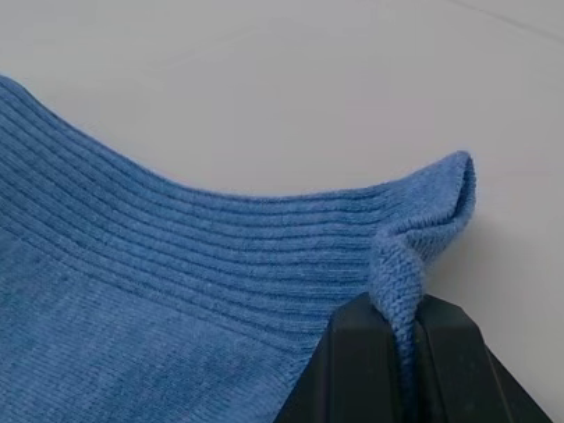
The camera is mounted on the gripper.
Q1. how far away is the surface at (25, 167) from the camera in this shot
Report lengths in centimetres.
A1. 13.4 centimetres

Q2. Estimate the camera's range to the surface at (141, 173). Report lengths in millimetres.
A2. 136 millimetres

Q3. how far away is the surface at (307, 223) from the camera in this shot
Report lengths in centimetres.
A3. 11.3 centimetres

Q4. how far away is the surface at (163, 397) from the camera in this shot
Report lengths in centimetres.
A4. 9.4 centimetres

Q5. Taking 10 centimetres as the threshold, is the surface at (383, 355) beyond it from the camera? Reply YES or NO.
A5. NO

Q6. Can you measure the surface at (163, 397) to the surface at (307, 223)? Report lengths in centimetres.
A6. 4.3 centimetres

